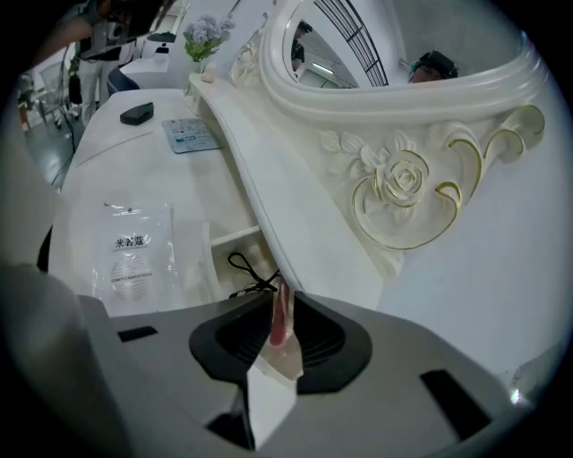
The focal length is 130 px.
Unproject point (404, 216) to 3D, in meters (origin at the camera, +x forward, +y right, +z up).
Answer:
(0.138, 0.144, 0.013)

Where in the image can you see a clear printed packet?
[134,253]

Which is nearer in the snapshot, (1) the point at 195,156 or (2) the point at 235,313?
(2) the point at 235,313

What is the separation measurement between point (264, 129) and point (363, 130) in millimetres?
168

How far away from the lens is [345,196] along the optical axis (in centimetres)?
19.1

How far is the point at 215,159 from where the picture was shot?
229 millimetres

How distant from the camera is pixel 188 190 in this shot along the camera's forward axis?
0.177 metres

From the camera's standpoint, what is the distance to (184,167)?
0.190 m

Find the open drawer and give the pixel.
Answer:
(225, 240)

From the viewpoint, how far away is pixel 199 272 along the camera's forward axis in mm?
140

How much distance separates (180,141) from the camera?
0.673 ft

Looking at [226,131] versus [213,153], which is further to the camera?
[213,153]

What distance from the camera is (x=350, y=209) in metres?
0.188

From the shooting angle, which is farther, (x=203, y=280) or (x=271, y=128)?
(x=271, y=128)

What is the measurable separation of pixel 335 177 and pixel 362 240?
104 mm

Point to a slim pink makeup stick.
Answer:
(279, 320)

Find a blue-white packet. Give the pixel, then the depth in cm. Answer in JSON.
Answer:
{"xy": [189, 134], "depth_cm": 22.4}

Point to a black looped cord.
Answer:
[252, 275]

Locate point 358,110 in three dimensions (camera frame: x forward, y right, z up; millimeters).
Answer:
(130, 90, 149)

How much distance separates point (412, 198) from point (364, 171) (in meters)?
0.069

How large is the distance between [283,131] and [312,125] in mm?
65

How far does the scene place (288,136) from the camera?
225 millimetres
